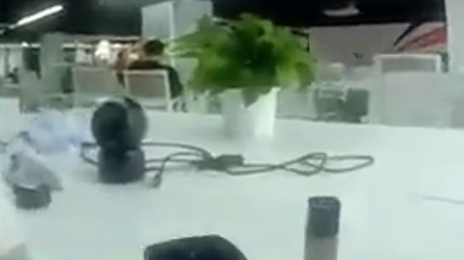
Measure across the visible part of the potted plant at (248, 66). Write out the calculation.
Actual size ≈ 24.4 cm
Endpoints: (215, 94), (291, 32)
Size in pixels = √((291 − 215)² + (94 − 32)²) = 98 px
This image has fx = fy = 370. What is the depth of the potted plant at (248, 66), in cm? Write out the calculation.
Depth = focal length × actual size ÷ size in pixels = 370 × 24.4 ÷ 98 = 92.1 cm
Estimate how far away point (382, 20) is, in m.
4.920
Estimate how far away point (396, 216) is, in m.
0.407
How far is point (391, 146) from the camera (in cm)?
81.8
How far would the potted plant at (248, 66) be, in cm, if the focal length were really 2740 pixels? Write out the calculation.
Depth = focal length × actual size ÷ size in pixels = 2740 × 24.4 ÷ 98 = 682.2 cm
